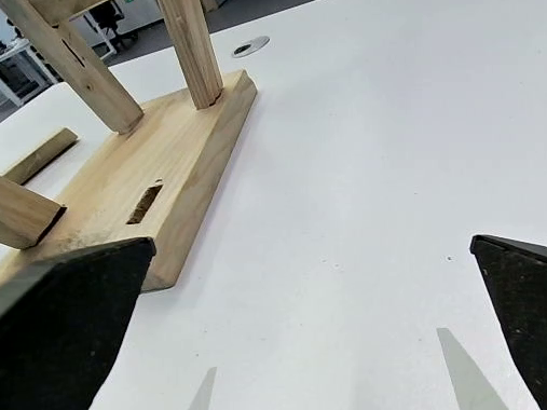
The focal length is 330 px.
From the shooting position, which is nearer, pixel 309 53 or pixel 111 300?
pixel 111 300

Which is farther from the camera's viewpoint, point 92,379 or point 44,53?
point 44,53

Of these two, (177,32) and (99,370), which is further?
(177,32)

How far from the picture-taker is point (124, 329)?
0.084 metres

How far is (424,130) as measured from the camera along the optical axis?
0.203 m

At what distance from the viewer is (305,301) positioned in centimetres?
15.3

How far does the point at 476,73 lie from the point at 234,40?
0.410 meters

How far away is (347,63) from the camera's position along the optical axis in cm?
31.7

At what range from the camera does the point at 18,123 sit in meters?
0.756

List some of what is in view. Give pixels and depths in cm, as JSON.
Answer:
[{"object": "board", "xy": [153, 196], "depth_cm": 24.5}]

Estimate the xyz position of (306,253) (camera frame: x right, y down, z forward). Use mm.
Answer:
(18, 26, 174)

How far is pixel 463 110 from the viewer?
200 millimetres

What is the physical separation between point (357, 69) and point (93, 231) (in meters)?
0.250

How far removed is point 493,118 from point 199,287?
197 millimetres

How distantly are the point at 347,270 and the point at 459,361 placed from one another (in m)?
0.060

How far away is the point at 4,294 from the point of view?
6.4cm

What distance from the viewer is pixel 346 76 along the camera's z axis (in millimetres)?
299

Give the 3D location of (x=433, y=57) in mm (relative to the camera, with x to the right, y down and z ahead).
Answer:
(127, -117, 259)
